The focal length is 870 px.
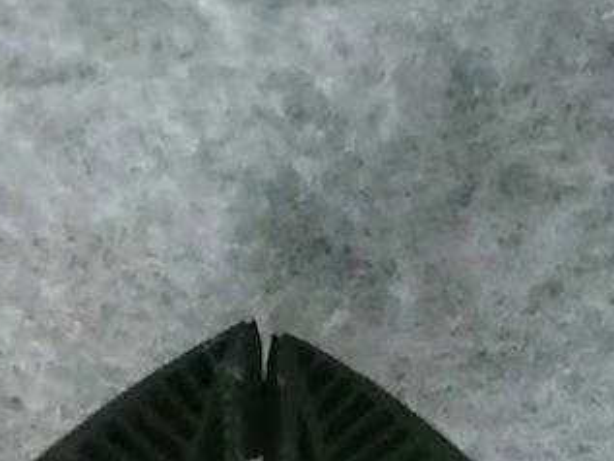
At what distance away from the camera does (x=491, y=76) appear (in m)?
0.116

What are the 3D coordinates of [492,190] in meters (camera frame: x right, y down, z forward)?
(0.026, -0.006, 0.122)

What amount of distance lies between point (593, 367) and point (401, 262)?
3.4 centimetres

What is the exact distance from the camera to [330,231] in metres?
0.124

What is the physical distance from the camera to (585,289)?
127mm

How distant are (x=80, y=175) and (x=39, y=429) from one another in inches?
1.64

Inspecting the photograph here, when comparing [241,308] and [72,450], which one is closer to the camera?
[72,450]

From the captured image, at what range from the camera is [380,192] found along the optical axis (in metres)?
0.122

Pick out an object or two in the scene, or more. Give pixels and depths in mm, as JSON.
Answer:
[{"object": "grey carpet", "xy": [560, 41], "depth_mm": 114}]

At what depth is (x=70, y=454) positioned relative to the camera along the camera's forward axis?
0.325 ft

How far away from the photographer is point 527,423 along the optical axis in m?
0.135

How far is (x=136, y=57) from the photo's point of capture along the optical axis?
116 millimetres

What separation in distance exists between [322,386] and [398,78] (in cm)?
4.2

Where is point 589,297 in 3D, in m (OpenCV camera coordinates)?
(0.042, 0.010, 0.128)

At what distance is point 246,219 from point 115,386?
0.034 m

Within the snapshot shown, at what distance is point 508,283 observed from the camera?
12.7 centimetres

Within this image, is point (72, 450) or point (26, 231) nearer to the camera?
point (72, 450)
